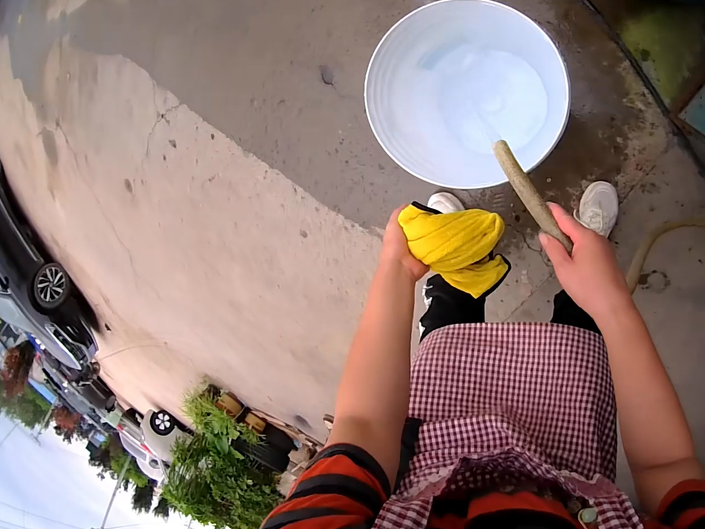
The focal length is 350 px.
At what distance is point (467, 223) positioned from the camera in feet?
1.337

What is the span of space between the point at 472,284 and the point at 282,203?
2.950 feet

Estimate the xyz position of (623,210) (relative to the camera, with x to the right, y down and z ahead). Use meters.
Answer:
(0.665, -0.156, 0.665)

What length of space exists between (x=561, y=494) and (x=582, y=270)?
0.664 feet

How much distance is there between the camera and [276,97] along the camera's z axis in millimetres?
986

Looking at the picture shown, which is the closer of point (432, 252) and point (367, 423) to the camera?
point (367, 423)

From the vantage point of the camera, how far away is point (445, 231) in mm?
415

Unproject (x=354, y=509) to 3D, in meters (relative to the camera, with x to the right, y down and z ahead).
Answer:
(-0.008, 0.159, 0.187)

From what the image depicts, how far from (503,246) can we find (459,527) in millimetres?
844

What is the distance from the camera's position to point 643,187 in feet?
1.984

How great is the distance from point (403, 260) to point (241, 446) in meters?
3.507

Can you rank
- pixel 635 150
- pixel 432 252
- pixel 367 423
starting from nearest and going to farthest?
pixel 367 423 < pixel 432 252 < pixel 635 150

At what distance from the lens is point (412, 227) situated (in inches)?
17.53

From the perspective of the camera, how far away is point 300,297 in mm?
1457

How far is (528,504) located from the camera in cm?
17.5

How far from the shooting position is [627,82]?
529 mm

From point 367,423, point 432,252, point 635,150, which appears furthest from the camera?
point 635,150

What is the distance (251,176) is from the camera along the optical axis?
1202 mm

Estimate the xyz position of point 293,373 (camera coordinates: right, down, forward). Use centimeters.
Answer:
(-36.9, 62.6, 195.3)

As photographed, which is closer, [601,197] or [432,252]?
[432,252]

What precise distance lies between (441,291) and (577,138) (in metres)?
0.491

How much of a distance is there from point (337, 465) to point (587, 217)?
0.761 metres
